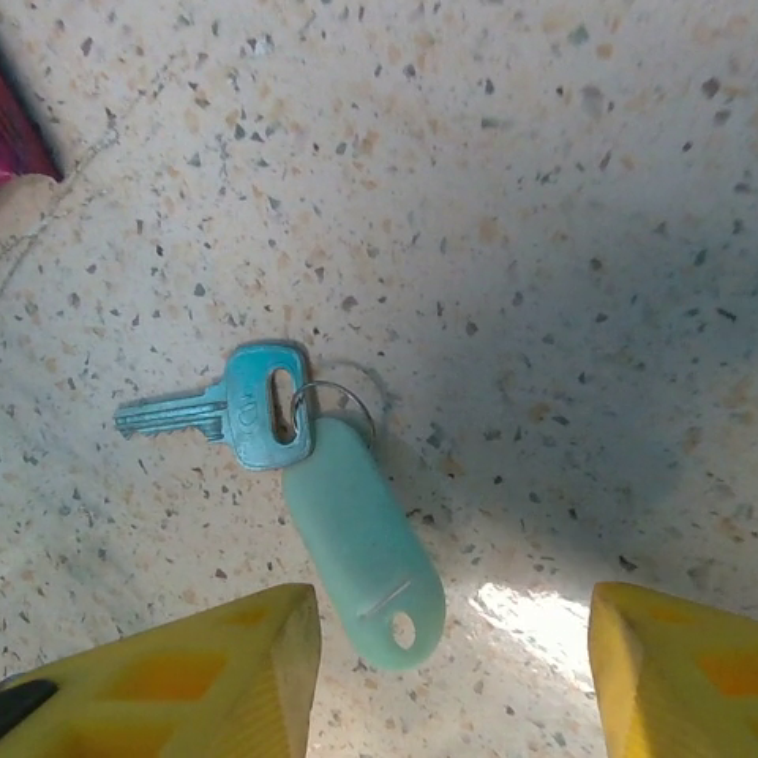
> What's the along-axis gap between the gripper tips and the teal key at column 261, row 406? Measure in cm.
3.8 centimeters
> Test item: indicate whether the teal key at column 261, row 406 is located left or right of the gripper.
left
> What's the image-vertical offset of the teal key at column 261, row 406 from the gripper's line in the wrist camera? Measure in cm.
1.5 centimeters up
